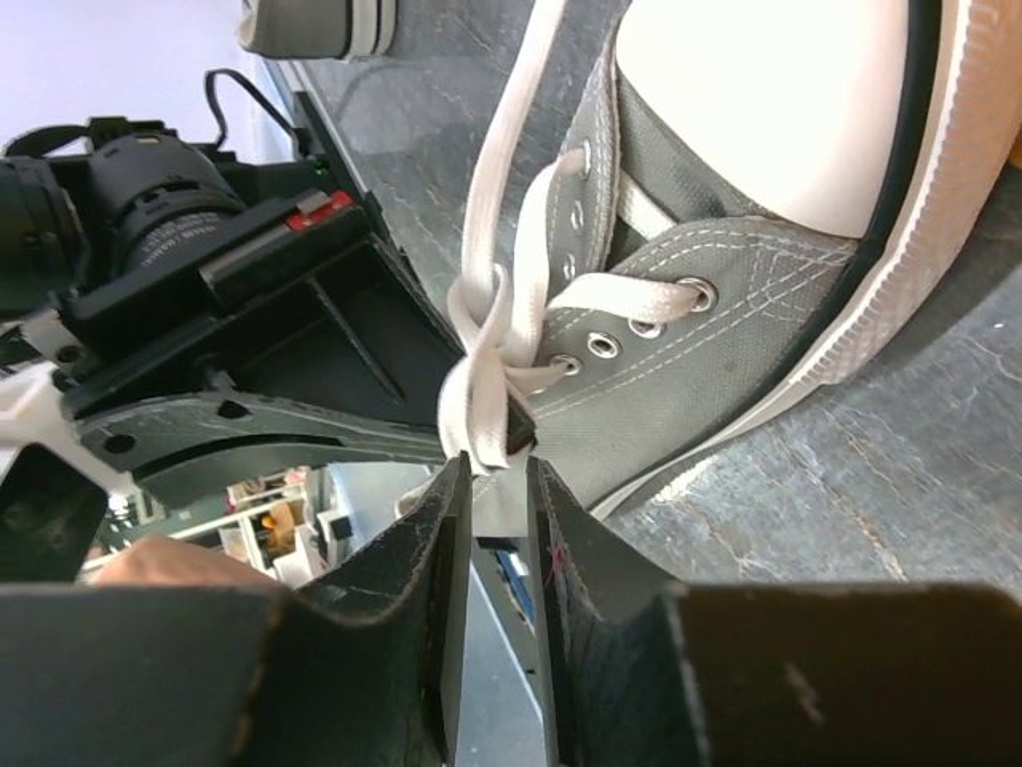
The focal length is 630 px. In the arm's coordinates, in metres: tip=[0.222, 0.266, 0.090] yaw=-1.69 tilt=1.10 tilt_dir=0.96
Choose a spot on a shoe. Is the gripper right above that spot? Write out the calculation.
Shoe: pixel (278, 27)
Spot straight below the gripper: (645, 425)
Gap right in the image ≈ -0.252 m
Gap up in the image ≈ 0.114 m
Image right, in the arm's axes = (cos(yaw), sin(yaw)) = (cos(-1.69), sin(-1.69)) = (-0.119, -0.993)
Image up, in the arm's axes = (-sin(yaw), cos(yaw)) = (0.993, -0.119)
Move = gap right * image right + gap up * image up = -0.252 * (-0.119, -0.993) + 0.114 * (0.993, -0.119) = (0.143, 0.237) m
Goal = tip + move = (0.222, 0.266) + (0.143, 0.237) = (0.365, 0.503) m
Length of the move = sqrt(0.143^2 + 0.237^2) = 0.277 m
Lined up (within 0.02 m)? 0.277 >= 0.02, so no
